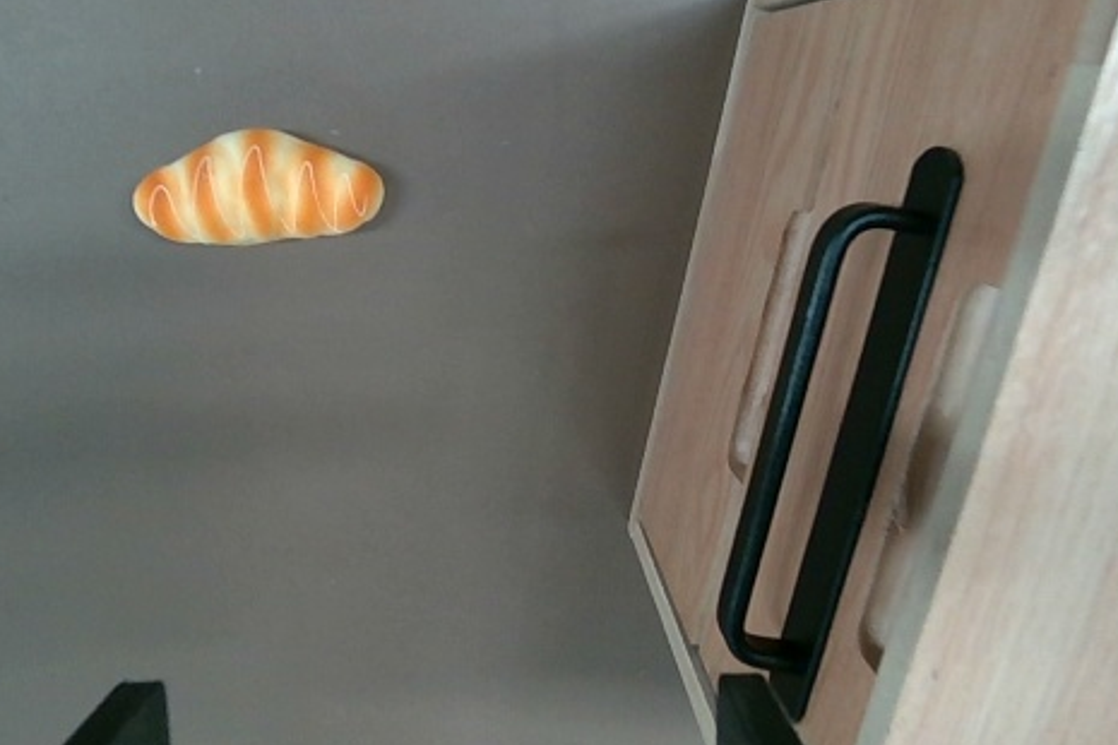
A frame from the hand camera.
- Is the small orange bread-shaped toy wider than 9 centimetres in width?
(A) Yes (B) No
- (B) No
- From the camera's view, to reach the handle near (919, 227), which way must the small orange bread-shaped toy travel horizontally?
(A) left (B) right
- (B) right
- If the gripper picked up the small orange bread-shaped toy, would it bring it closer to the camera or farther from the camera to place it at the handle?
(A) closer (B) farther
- (A) closer
